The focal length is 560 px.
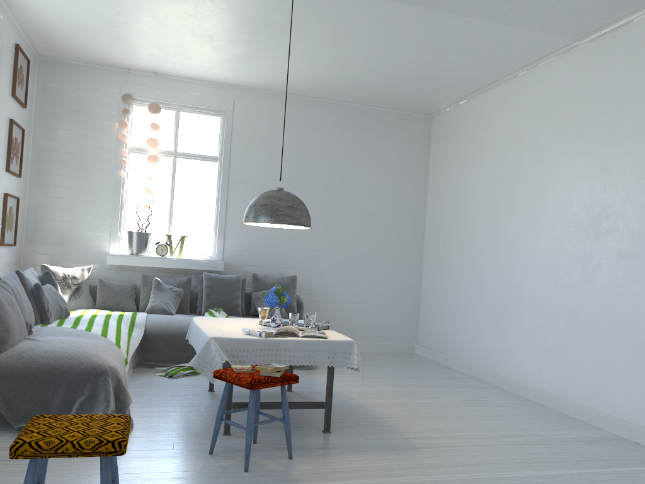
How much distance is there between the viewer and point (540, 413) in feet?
17.5

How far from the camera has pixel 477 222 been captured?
7196 millimetres

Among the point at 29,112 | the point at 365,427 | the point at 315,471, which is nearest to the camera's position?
the point at 315,471

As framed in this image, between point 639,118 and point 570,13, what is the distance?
3.67ft

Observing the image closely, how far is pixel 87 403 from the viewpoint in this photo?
155 inches

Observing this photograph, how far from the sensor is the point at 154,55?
6802 mm

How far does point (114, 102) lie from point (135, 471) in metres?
5.49

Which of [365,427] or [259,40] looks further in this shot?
[259,40]

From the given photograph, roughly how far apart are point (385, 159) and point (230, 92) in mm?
2483

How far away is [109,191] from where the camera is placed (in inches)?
290

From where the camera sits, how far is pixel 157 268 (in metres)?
7.55

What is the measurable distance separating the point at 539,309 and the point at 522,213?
111cm

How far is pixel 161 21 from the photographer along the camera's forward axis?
578 cm

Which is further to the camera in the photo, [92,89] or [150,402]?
[92,89]

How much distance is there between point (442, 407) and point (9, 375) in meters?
3.67

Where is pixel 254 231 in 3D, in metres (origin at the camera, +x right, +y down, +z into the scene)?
(-0.97, -0.29, 7.92)

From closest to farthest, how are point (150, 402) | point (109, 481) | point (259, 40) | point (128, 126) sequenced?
point (109, 481) < point (150, 402) < point (259, 40) < point (128, 126)

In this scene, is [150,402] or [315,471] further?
[150,402]

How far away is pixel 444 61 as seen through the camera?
6.37 metres

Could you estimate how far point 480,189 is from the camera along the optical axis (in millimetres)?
7162

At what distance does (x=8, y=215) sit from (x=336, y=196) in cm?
425

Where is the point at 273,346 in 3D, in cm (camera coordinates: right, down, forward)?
(-36, 70, 412)

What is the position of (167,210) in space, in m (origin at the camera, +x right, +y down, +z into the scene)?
(-2.13, -0.57, 7.65)
